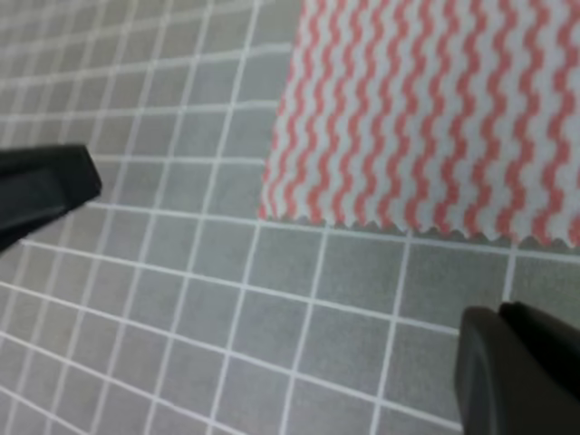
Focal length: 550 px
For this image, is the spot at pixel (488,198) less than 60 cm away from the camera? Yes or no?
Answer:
Yes.
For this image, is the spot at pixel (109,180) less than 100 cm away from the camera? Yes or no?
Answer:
Yes.
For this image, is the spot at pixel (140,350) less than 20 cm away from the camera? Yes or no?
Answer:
No.
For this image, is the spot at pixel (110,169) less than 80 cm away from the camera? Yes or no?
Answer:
Yes.
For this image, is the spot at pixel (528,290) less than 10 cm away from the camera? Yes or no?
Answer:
No.
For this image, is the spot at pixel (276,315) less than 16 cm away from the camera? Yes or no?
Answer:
No.
